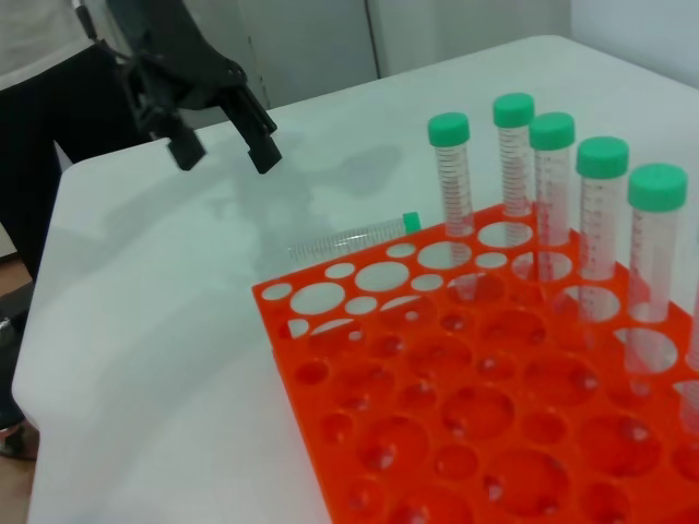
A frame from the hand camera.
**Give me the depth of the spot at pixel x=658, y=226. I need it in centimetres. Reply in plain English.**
Looking through the camera, the spot at pixel x=658, y=226 is about 27.1 centimetres away.

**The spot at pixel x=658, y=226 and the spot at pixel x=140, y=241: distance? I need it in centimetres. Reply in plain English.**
As the crow flies, the spot at pixel x=658, y=226 to the spot at pixel x=140, y=241 is 43.5 centimetres.

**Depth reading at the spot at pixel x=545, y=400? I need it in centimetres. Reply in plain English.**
Along the camera's viewing axis, the spot at pixel x=545, y=400 is 28.3 centimetres out.

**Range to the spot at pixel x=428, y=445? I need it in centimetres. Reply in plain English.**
Relative to the camera, the spot at pixel x=428, y=445 sits at a depth of 27.0 centimetres.

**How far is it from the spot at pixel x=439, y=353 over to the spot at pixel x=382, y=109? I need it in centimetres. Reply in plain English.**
In the real scene, the spot at pixel x=439, y=353 and the spot at pixel x=382, y=109 are separated by 47.7 centimetres, point to point.

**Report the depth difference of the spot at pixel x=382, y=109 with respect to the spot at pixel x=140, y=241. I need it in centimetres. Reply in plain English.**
The distance from the camera to the spot at pixel x=382, y=109 exceeds that to the spot at pixel x=140, y=241 by 17.2 centimetres.

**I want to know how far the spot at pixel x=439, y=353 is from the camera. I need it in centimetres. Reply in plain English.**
Measured from the camera, the spot at pixel x=439, y=353 is 32.5 centimetres away.

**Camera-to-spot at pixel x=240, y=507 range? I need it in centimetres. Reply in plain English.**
The depth of the spot at pixel x=240, y=507 is 33.4 centimetres.

